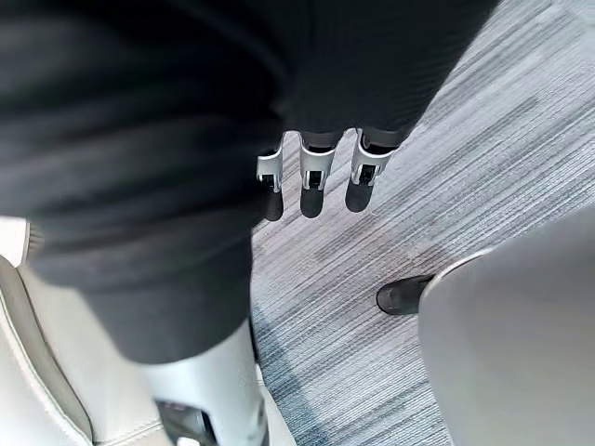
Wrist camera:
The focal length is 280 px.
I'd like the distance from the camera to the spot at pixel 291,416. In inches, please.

Somewhere near 23.6 inches.

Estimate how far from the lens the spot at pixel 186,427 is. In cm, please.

6.8 centimeters from the camera.

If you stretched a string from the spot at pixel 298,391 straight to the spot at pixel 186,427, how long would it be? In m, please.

They're about 0.610 meters apart.

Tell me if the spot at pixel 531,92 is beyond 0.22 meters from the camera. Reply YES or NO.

YES.

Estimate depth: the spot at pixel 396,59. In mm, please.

I'd estimate 64 millimeters.

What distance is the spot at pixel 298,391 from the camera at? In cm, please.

Looks like 60.4 centimeters.

